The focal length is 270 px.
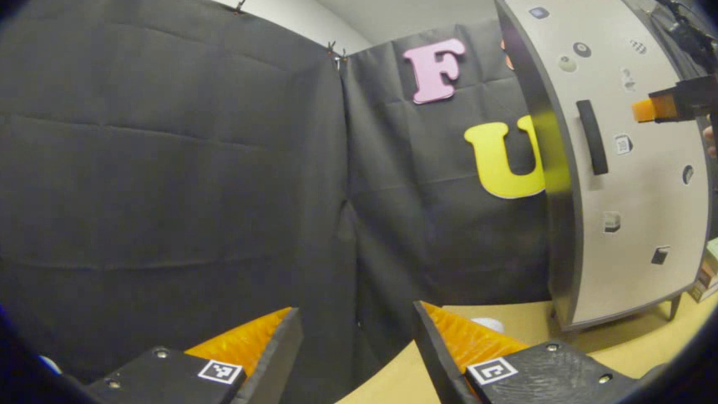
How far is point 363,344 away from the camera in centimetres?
115.1

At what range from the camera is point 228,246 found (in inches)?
27.35

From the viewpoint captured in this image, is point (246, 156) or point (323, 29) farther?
point (323, 29)

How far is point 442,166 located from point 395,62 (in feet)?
2.07

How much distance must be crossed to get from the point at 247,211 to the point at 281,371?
2.406 feet

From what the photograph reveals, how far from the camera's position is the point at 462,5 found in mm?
1885

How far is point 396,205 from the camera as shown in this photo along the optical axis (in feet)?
3.59

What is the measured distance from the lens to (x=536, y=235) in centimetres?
82.6

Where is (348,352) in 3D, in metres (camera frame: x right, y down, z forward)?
(-0.044, 0.773, 1.025)

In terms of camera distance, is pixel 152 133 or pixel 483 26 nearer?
pixel 152 133

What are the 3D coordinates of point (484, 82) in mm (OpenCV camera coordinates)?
(530, -551, 918)

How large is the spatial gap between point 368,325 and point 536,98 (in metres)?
1.22

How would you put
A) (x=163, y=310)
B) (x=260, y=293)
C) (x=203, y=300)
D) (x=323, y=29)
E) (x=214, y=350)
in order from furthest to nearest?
1. (x=323, y=29)
2. (x=260, y=293)
3. (x=203, y=300)
4. (x=163, y=310)
5. (x=214, y=350)

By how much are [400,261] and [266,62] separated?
108.2 cm

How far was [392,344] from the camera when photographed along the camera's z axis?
114.0 centimetres

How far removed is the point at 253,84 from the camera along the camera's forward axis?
32.20 inches

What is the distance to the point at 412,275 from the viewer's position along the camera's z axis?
1083mm

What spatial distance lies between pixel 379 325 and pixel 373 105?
1.17 metres

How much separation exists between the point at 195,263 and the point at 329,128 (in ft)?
2.78

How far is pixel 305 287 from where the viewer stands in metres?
0.91

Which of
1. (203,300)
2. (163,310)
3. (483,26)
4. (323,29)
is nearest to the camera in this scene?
(163,310)

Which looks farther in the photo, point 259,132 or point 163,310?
point 259,132

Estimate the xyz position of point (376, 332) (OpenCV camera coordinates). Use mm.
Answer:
(87, 727, 1159)
